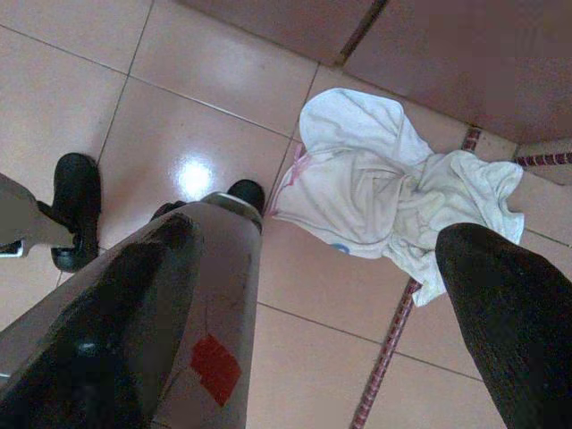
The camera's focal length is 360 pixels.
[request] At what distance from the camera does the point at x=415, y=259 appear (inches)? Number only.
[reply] 26.3
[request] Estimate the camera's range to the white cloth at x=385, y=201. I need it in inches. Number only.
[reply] 25.2
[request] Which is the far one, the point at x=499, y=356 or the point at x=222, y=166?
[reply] point at x=222, y=166
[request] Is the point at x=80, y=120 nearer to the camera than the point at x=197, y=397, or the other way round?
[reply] point at x=197, y=397
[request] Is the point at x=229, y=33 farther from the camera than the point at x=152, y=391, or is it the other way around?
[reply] point at x=229, y=33
